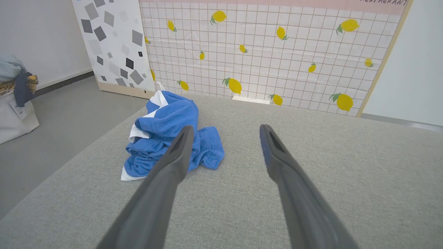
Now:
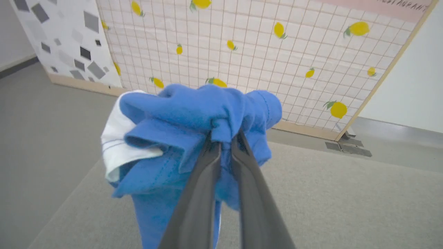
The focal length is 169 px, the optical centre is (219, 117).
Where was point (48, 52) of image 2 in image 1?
[101, 63]
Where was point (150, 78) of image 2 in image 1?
[178, 81]
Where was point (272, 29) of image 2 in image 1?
[275, 32]
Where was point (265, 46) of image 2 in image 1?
[270, 47]
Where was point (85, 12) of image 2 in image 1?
[133, 31]
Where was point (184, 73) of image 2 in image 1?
[205, 75]
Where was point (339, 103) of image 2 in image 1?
[344, 95]
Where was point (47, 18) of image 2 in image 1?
[105, 37]
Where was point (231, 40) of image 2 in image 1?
[243, 44]
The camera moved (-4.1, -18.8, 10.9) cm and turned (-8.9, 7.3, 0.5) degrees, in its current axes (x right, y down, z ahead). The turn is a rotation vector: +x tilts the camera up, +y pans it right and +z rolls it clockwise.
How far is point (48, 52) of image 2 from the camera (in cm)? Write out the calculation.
Match in image 1: (101, 63)
Lens distortion: too large to triangulate
Depth by eye ≈ 91.6 cm
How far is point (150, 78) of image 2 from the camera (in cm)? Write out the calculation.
Match in image 1: (178, 81)
Lens distortion: small
With the camera's turn undone = (178, 81) rotated by (8.9, -7.3, -0.5) degrees = (151, 51)
Parallax in y = 51 - 78 = -27 px
Pixels from centre = 51 - 117 = -66 px
Depth = (focal length * move down - pixels from centre * move ahead) / parallax = (169 * (-18.8) - (-66) * 10.9) / (-27) = (-3177.2 - (-719.4)) / (-27) = -2457.8 / (-27) = 91.0 cm
